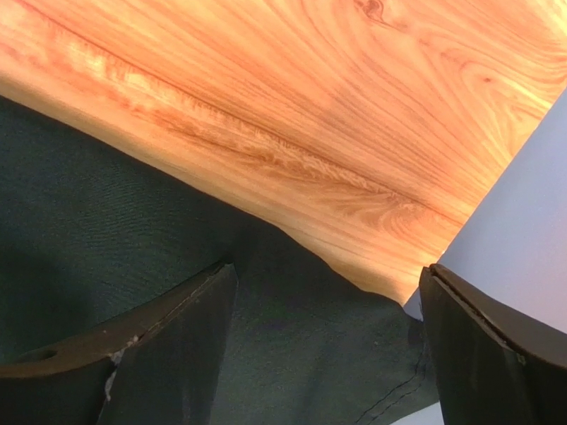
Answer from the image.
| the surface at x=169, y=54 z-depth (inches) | 4.6 |
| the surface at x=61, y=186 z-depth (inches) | 4.8 |
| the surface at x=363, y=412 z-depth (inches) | 7.4 |
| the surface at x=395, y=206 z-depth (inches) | 6.2 |
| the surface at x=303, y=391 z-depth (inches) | 7.2 |
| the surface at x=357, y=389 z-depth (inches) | 7.2 |
